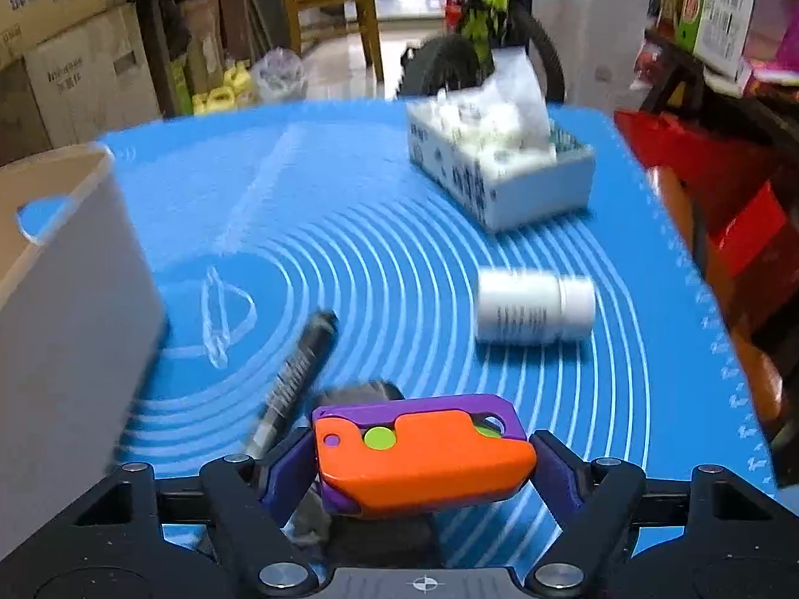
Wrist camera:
**Question:** To slide the black marker at pixel (296, 378) away from the white bottle at pixel (534, 309), which way should I push it, right or left, from the camera's view?
Options: left | right
**Answer:** left

**Question:** Would it be a mistake to describe the black marker at pixel (296, 378) as being to the right of the white bottle at pixel (534, 309) in this photo?
Options: no | yes
**Answer:** yes

